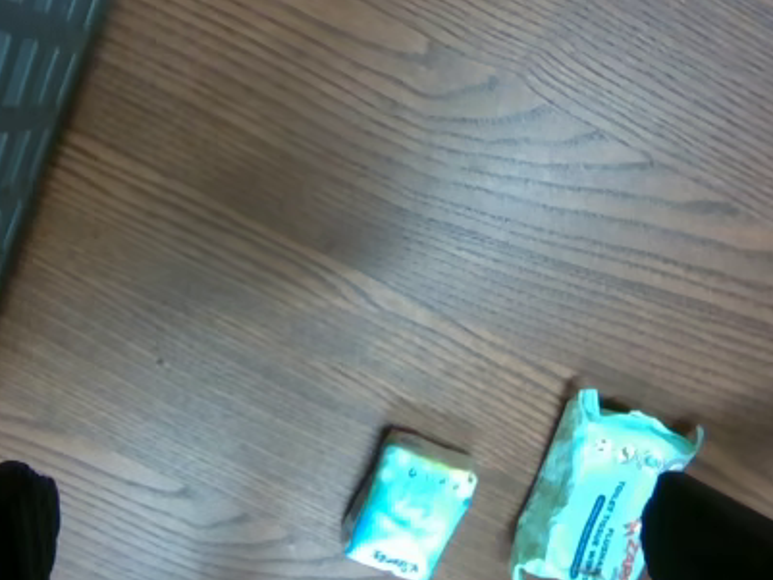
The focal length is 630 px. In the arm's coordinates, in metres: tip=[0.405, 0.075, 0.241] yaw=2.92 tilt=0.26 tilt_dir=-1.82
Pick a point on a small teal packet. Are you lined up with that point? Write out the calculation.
Small teal packet: at (617, 449)
Where the gripper would land: (339, 251)
Error right in the image ≈ 0.150 m
Error up in the image ≈ -0.103 m
Image right, in the arm's axes = (cos(yaw), sin(yaw)) = (cos(2.92), sin(2.92)) = (-0.976, 0.220)
Image up, in the arm's axes = (-sin(yaw), cos(yaw)) = (-0.220, -0.976)
Move = error right * image right + error up * image up = 0.150 * (-0.976, 0.220) + (-0.103) * (-0.220, -0.976) = (-0.124, 0.134) m
New position = tip + move = (0.405, 0.075) + (-0.124, 0.134) = (0.281, 0.209) m
Length of the move = sqrt((-0.124)^2 + 0.134^2) = 0.183 m
Lined up (within 0.02 m)? 0.183 >= 0.02, so no
